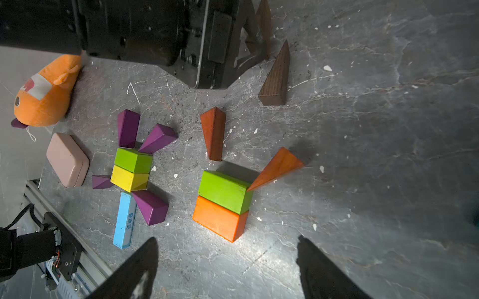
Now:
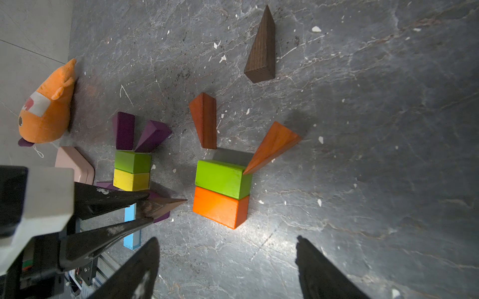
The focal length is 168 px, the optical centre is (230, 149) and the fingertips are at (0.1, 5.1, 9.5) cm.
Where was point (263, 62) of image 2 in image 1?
[277, 90]
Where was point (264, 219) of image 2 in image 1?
[260, 236]
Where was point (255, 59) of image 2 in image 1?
[270, 87]
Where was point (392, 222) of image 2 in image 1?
[378, 253]
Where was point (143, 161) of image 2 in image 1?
[145, 162]
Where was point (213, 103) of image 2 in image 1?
[223, 117]
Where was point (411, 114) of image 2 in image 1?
[403, 160]
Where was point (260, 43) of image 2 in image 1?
[276, 72]
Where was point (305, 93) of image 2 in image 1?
[311, 123]
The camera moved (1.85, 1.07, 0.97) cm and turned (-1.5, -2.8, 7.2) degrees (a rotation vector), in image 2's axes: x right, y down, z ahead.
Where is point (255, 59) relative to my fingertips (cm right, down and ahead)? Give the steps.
Match in image 1: (270, 87)
Lens distortion: small, but non-square pixels can throw off triangulation
Depth ~ 17.3 cm
Right of the camera ~ 2.6 cm
Down from the camera ~ -8.6 cm
Offset = (right, down, depth) - fingertips = (2.6, -8.6, 17.3) - (0.1, 5.1, 9.5) = (2.5, -13.7, 7.8) cm
Is that point where the fingertips would close? no
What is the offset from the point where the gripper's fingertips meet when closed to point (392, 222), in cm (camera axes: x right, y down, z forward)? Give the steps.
Match in image 1: (378, 253)
Lens distortion: small
With the camera's turn undone = (378, 253) rotated by (1.5, 2.8, -7.2) degrees = (403, 231)
Parallax in x = 403 - 392 = 11 px
Pixels from centre = 403 - 230 = 173 px
Depth = (focal length * move right - pixels from centre * move ahead) / parallax = (168 * 1.85 - 173 * 0.97) / 11 = (310.8 - 167.81) / 11 = 142.99 / 11 = 13.0 cm
Right of the camera ~ 12.5 cm
Down from the camera ~ 5.2 cm
Offset = (right, down, depth) - fingertips = (12.5, 5.2, 13.0) - (0.1, 5.1, 9.5) = (12.4, 0.1, 3.5) cm
Is that point where the fingertips would close? no
